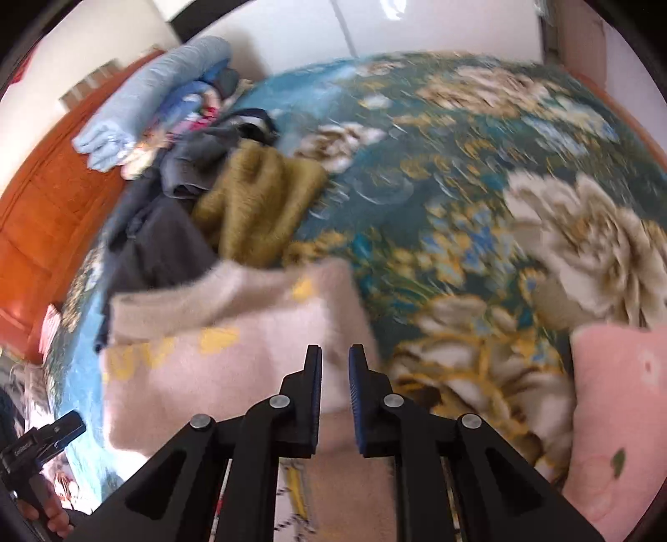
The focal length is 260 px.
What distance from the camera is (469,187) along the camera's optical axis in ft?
0.817

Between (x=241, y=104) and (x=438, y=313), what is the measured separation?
113.1cm

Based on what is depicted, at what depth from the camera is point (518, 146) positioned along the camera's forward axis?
0.840ft

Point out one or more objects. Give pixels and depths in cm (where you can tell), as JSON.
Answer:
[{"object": "wooden headboard", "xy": [46, 196]}, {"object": "mustard knit", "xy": [258, 200], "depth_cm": 26.9}, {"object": "pink pillow", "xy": [621, 412]}]

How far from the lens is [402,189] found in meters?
0.279

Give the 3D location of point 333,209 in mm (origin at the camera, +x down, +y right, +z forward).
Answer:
(-94, 1, 299)

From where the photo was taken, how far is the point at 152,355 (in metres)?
0.187

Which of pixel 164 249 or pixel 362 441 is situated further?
pixel 164 249

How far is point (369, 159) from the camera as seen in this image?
329 millimetres

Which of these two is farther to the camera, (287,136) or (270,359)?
(287,136)

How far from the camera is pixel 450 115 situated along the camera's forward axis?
33.6 centimetres

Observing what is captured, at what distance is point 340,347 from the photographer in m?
0.165

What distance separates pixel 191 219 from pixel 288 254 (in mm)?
125

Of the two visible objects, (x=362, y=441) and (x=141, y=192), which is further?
(x=141, y=192)

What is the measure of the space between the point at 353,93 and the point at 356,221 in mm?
466

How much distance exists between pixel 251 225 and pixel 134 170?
104.7 cm

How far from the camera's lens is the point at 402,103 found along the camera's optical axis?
15.85 inches

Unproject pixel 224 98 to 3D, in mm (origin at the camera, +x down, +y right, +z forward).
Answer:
(-892, -507, 883)
